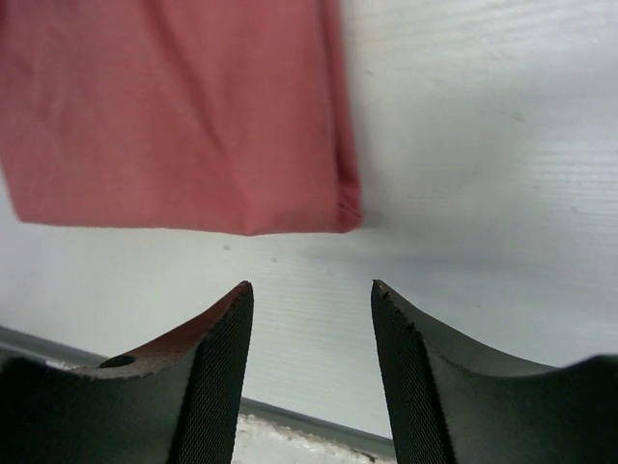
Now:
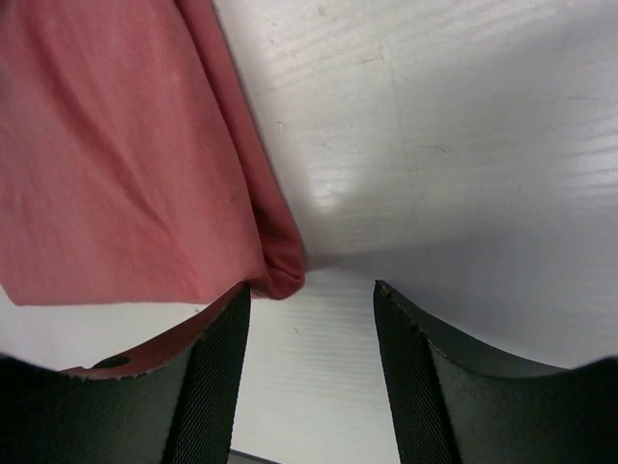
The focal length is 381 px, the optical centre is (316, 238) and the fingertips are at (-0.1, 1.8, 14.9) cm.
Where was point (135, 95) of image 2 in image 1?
[244, 17]
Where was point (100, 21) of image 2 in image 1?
out of view
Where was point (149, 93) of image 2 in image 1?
[259, 18]
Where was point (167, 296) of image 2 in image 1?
[210, 225]
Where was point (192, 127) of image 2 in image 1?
[302, 56]
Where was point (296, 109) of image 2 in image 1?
[388, 62]
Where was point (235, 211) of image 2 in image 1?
[322, 142]
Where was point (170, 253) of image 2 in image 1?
[225, 181]
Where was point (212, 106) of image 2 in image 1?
[321, 43]
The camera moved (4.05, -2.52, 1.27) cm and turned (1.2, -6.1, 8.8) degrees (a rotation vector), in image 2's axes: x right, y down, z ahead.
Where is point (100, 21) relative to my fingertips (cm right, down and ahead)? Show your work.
Match in image 1: out of view, so can't triangulate
Estimated depth ≈ 14.0 cm
Right of the camera ≈ -8.1 cm
Down from the camera ≈ -8.1 cm
Offset = (right, down, depth) - fingertips = (-8.1, -8.1, 14.0) - (-0.1, 1.8, 14.9) = (-8.0, -9.9, -0.9) cm
Is that point where the fingertips would close? no
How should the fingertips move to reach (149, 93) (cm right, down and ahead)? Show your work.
Match in image 1: (259, 18)
Lens distortion: small
Corrected for the turn = (259, 18) rotated by (-1.2, 6.1, -8.8) degrees = (269, 39)
Shift in x = 269 - 149 = 120 px
Pixels from centre = 269 - 316 = -47 px
Depth = (focal length · move right - pixels from centre · move ahead) / shift = (381 · 4.05 - (-47) · 1.27) / 120 = (1543.05 - (-59.69)) / 120 = 1602.74 / 120 = 13.4 cm
Right of the camera = (x - centre x) · depth / focal length = (149 - 316) · 13.4 / 381 = -5.9 cm
Down from the camera = (y - centre y) · depth / focal length = (93 - 238) · 13.4 / 381 = -5.1 cm
Offset = (right, down, depth) - fingertips = (-5.9, -5.1, 13.4) - (-0.1, 1.8, 14.9) = (-5.8, -6.9, -1.5) cm
Is that point where the fingertips would close? no
